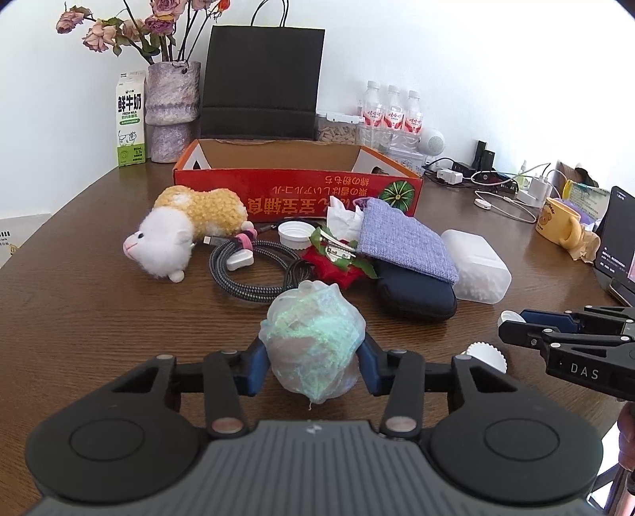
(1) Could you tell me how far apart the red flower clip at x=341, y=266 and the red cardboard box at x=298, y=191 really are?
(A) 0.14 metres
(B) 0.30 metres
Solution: A
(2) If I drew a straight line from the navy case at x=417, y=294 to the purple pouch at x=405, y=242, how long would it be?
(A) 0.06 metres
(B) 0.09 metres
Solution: A
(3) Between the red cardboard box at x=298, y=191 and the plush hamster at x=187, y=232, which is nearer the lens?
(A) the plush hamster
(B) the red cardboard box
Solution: A
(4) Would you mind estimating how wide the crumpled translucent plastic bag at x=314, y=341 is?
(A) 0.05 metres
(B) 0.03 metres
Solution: A
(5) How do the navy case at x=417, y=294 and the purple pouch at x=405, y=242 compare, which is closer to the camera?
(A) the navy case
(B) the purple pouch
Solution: A
